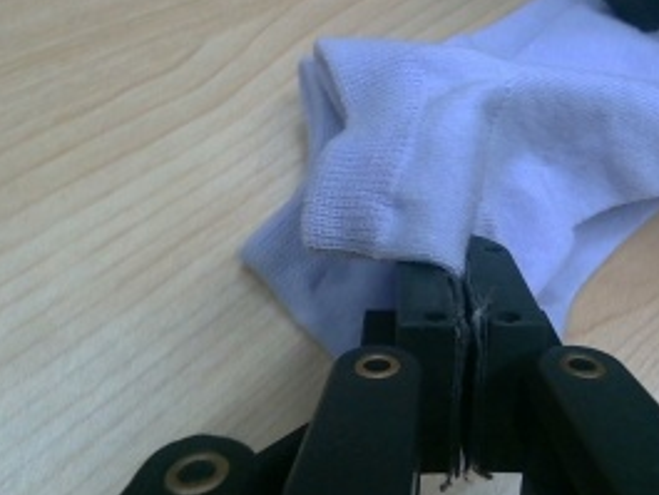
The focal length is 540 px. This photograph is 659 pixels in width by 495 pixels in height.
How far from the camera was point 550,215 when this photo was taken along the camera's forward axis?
0.394 ft

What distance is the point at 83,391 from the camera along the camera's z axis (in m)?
0.12

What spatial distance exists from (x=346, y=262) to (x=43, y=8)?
127 millimetres

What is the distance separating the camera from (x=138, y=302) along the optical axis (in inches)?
5.02

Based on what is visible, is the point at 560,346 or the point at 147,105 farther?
the point at 147,105

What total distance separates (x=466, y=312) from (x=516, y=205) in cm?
4.5

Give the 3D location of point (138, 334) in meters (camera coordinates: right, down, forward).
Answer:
(-0.041, 0.019, 0.124)

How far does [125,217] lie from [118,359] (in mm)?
36

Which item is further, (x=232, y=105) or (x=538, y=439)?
(x=232, y=105)

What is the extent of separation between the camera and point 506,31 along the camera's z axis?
174mm

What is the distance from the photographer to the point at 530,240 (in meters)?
0.12

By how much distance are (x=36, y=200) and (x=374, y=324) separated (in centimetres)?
9.6

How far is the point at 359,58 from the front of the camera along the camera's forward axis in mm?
114

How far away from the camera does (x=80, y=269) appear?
13.1 centimetres

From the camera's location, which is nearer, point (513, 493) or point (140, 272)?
point (513, 493)

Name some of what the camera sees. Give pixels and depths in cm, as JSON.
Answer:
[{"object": "sock", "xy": [568, 128], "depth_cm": 11.7}]

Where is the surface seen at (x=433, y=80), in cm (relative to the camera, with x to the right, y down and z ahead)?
(2.1, -3.3, 10.6)

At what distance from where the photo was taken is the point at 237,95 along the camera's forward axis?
6.27 inches
